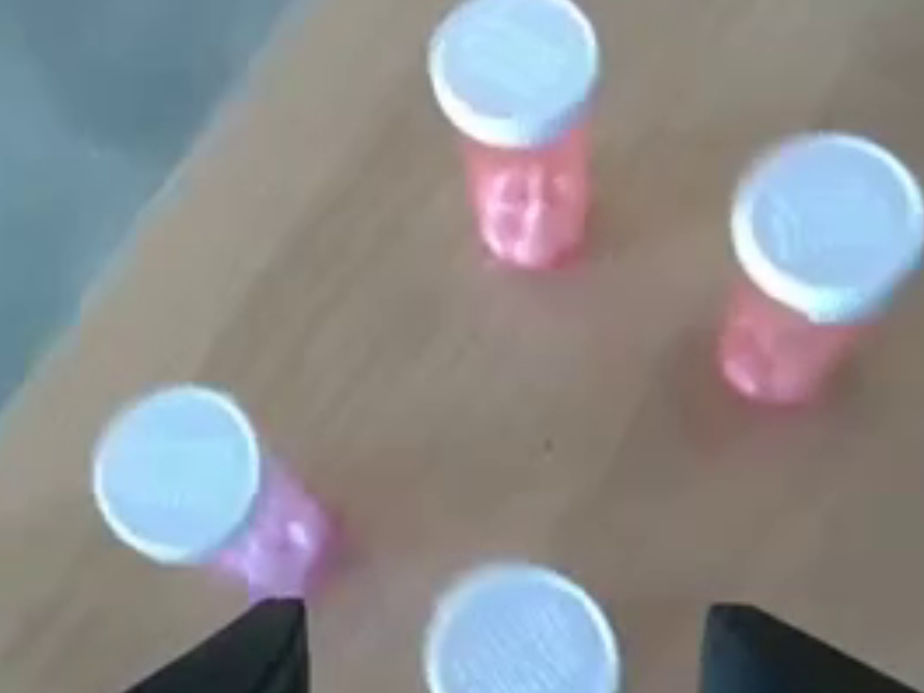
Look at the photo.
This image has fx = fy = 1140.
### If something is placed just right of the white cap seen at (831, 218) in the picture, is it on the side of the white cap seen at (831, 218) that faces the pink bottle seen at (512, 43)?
No

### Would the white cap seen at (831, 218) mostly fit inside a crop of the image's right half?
Yes

